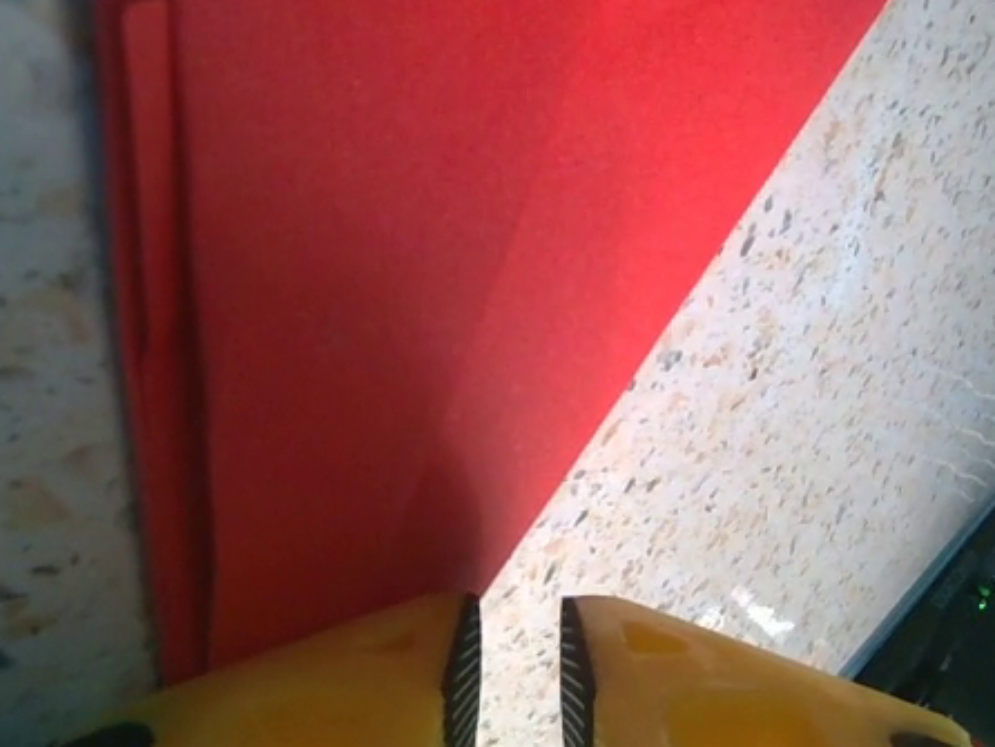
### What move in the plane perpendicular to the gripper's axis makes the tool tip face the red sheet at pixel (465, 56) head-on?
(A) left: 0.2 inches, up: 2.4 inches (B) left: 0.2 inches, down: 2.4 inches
A

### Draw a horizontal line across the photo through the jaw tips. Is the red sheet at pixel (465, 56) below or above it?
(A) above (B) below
A

